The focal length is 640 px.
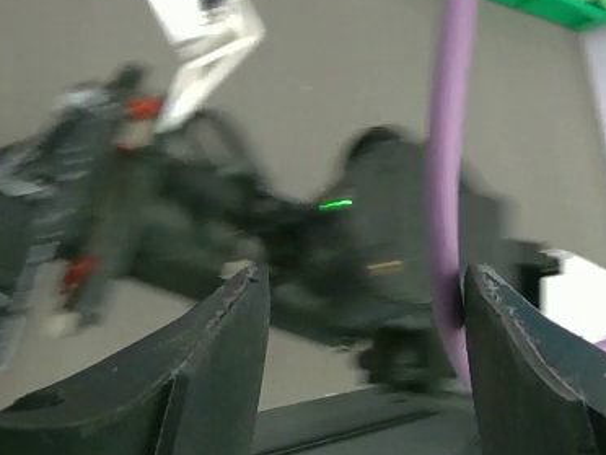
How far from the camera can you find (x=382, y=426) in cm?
61.4

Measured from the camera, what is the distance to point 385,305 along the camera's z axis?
22.3 cm

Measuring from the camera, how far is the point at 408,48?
2.411 ft

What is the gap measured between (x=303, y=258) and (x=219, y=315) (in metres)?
0.146

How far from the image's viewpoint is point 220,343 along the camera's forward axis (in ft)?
0.339

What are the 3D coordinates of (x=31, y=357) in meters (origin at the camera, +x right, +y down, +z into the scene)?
(-0.192, 0.092, 0.475)

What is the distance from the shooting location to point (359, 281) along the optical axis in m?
0.218

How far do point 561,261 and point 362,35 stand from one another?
0.474 m

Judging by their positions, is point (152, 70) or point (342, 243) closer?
point (342, 243)

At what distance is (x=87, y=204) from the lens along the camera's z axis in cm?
22.7

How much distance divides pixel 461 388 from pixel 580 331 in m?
0.062

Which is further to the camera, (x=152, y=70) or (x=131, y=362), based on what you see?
(x=152, y=70)

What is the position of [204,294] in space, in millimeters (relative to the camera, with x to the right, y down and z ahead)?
(-40, 27, 266)

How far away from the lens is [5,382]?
1.522 ft

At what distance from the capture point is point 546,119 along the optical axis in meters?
0.844

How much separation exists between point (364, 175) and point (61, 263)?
0.112m

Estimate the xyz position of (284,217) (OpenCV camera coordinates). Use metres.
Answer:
(-0.007, -0.004, 0.261)

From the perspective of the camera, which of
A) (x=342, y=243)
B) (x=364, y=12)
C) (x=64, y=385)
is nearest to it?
(x=64, y=385)

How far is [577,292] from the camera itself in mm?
287

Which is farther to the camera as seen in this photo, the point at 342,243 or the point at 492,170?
the point at 492,170

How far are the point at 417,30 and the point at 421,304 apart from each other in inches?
23.81

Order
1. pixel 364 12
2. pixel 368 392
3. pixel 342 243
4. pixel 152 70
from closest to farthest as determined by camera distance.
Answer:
1. pixel 342 243
2. pixel 152 70
3. pixel 368 392
4. pixel 364 12

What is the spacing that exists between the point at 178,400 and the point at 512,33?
0.870 metres
